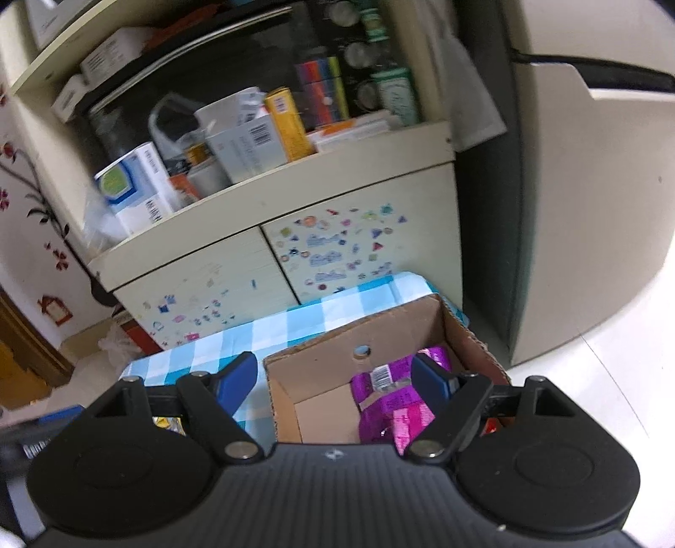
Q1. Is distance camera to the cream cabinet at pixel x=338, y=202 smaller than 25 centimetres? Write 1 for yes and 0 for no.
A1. 0

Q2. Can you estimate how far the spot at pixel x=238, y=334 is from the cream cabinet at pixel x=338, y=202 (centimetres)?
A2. 24.5 centimetres

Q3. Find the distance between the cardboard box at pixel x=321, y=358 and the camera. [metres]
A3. 0.308 metres

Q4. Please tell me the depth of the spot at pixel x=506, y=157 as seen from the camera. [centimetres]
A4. 36.0 centimetres

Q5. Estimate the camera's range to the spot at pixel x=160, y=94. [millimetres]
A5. 350 millimetres

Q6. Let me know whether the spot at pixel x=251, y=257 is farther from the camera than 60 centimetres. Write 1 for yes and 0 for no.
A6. 0

